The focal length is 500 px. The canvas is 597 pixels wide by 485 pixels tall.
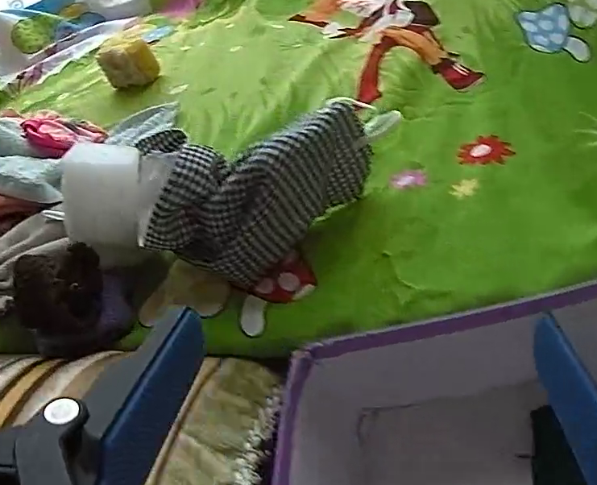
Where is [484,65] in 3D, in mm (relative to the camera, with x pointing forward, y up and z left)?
(336, 132, -138)

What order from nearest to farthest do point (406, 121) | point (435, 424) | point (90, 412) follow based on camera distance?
point (90, 412) < point (435, 424) < point (406, 121)

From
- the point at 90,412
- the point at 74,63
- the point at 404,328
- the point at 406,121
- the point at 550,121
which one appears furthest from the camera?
the point at 74,63

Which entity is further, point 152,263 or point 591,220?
point 152,263

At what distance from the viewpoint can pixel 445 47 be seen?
37.1 cm

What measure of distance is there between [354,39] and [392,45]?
0.06m

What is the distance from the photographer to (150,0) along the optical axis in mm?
654

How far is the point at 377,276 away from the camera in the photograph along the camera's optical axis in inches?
10.21

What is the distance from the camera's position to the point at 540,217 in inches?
9.71

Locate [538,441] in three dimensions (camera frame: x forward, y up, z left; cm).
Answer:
(26.7, -13.0, -14.4)

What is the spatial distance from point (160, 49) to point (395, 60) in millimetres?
317

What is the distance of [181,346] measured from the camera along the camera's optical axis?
0.363ft

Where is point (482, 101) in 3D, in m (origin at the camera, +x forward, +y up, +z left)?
(0.318, 0.097, -0.127)

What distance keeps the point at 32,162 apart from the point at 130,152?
0.10 meters

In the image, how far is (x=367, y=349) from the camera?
0.786 ft

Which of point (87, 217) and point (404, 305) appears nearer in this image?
point (404, 305)

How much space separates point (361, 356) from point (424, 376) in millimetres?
51

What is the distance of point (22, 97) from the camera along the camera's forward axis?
0.62 m

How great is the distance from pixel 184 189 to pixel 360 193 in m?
0.11

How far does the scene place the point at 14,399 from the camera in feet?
0.70

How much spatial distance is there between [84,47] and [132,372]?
697 mm

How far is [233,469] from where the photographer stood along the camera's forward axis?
205 mm

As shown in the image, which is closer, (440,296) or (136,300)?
(440,296)
